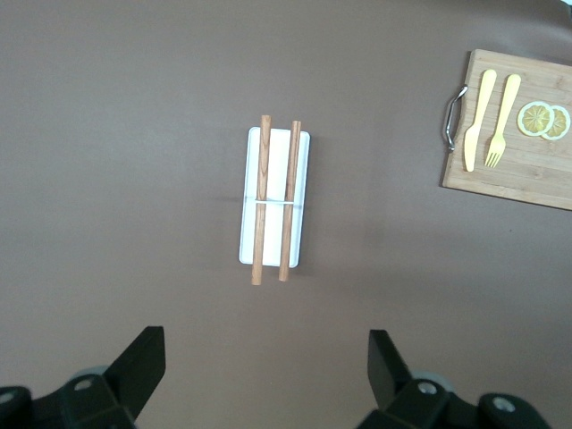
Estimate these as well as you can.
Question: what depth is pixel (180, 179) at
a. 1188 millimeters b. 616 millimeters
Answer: b

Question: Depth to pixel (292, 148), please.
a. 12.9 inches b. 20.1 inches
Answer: b

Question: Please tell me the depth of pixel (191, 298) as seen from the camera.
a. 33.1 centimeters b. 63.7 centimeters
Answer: b

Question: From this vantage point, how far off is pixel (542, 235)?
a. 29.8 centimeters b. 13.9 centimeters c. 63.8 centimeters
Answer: c

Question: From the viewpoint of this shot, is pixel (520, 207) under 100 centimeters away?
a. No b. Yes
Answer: b

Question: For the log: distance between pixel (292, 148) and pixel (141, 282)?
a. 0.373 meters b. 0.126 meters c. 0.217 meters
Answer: a

